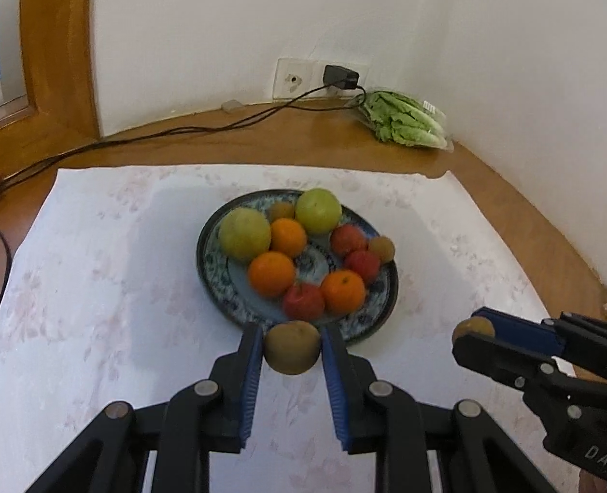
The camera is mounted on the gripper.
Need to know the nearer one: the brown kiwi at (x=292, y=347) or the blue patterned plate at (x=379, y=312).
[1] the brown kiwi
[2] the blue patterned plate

1

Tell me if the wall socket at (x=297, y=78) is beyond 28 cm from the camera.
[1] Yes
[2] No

1

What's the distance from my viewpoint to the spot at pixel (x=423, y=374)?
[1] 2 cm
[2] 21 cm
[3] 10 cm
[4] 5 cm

2

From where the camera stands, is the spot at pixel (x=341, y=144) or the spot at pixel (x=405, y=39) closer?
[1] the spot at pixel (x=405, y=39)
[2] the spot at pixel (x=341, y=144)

2

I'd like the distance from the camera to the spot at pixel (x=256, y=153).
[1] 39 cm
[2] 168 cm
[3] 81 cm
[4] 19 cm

1

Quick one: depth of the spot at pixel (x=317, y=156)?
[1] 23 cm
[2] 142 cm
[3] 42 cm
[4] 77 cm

3

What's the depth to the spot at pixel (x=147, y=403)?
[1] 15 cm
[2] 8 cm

1

